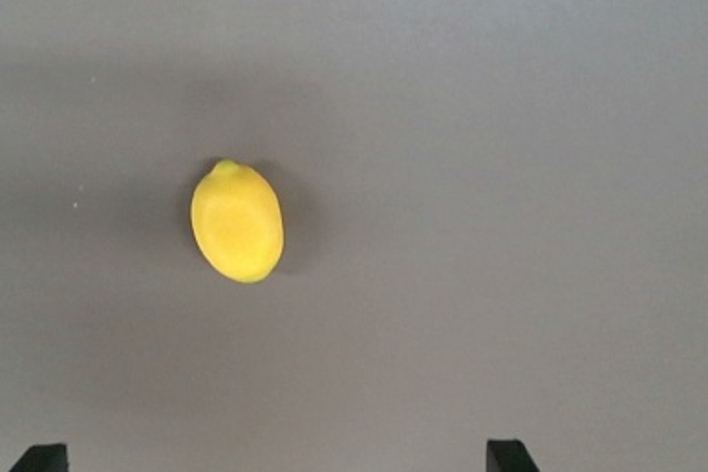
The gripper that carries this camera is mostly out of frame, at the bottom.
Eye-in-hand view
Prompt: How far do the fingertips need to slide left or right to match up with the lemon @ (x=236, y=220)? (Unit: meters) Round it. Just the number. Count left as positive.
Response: +0.05

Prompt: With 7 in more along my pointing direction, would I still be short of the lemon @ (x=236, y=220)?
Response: yes

